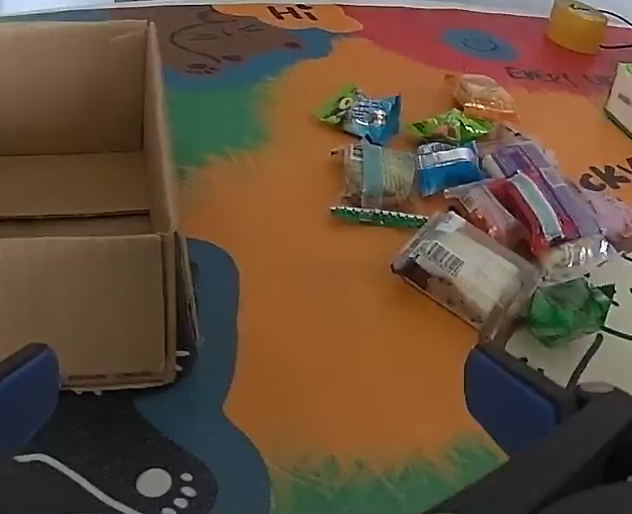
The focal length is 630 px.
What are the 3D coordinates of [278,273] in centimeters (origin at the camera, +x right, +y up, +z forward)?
(-2.1, -0.9, 35.6)

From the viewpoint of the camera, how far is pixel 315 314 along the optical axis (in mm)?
337

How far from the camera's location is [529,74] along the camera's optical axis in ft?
2.092

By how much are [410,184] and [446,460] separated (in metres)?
0.192

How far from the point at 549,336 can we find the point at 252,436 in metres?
0.174

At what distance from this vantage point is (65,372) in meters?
0.246

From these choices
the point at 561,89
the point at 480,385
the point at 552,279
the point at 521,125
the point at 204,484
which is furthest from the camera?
the point at 561,89

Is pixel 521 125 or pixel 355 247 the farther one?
pixel 521 125

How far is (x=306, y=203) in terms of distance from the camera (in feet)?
1.340

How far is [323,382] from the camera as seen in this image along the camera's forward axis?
0.305 m

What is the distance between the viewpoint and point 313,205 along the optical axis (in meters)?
0.408

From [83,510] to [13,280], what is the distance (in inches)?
6.62

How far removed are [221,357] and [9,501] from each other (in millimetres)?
244

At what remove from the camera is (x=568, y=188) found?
0.406 meters

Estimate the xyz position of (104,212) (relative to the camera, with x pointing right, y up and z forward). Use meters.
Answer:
(-0.125, 0.025, 0.353)

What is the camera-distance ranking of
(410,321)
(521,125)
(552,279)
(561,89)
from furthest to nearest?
(561,89) → (521,125) → (552,279) → (410,321)

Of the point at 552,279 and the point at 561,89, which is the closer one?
the point at 552,279

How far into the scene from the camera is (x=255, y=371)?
0.304 m

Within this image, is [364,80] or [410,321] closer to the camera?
[410,321]

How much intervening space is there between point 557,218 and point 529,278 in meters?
0.052

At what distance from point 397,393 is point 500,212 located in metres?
0.149

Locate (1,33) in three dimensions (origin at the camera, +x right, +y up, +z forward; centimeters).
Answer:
(-18.8, 13.2, 32.3)

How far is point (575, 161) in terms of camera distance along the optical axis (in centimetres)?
51.2
